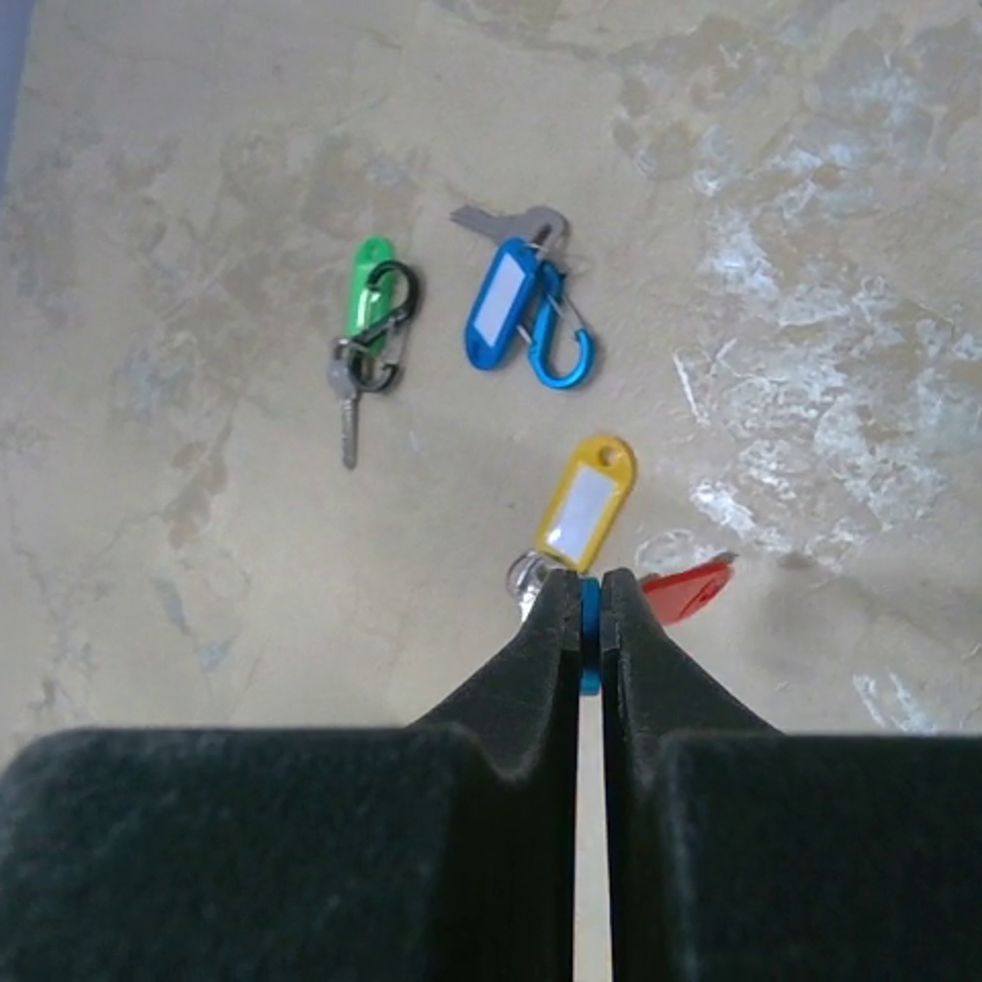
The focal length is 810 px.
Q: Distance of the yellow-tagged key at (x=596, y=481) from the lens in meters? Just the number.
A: 0.255
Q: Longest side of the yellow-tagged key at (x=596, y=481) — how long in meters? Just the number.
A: 0.044
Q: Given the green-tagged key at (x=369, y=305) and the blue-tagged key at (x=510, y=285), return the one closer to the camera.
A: blue-tagged key
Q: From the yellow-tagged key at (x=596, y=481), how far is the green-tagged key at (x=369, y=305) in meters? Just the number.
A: 0.126
